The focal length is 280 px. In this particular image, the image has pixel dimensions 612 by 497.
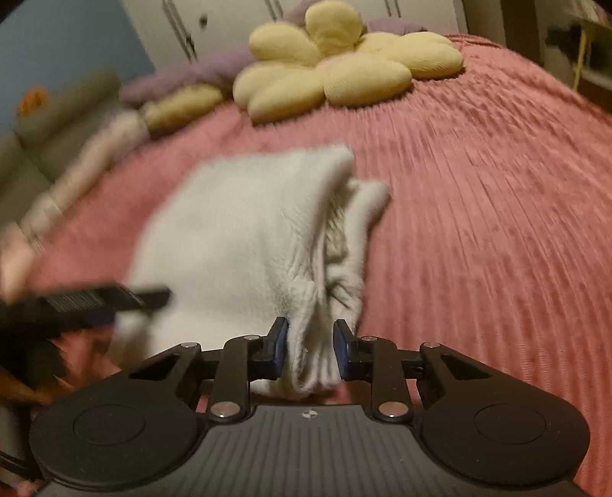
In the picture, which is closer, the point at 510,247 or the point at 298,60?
the point at 510,247

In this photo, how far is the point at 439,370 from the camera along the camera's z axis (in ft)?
0.23

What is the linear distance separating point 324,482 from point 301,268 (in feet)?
0.40

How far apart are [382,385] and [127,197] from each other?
2.078 ft

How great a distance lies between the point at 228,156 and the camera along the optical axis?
436 millimetres

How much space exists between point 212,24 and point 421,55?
209.2 cm

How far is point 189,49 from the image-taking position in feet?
5.72

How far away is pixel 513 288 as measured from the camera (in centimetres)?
14.3

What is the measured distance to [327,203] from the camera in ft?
0.61

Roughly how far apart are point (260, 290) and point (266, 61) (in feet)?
2.16

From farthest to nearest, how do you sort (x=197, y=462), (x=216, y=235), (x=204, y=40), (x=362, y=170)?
1. (x=204, y=40)
2. (x=362, y=170)
3. (x=216, y=235)
4. (x=197, y=462)

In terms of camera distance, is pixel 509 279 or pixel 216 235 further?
pixel 216 235

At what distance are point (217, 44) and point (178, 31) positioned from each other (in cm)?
40.2

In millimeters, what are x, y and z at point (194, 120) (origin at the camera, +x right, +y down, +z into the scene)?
(-345, -411, 736)

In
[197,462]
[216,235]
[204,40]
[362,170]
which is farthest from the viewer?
[204,40]

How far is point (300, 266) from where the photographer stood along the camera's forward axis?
0.15m

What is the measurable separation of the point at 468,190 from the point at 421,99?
8.79 inches

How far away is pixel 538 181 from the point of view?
0.615ft

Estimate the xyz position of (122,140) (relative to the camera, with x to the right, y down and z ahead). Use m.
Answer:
(-0.681, -0.429, 0.814)

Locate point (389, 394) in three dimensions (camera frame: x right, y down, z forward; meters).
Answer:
(0.019, 0.033, 0.062)

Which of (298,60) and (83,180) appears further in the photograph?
(83,180)

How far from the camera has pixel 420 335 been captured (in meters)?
0.15

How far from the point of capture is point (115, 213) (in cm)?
49.1
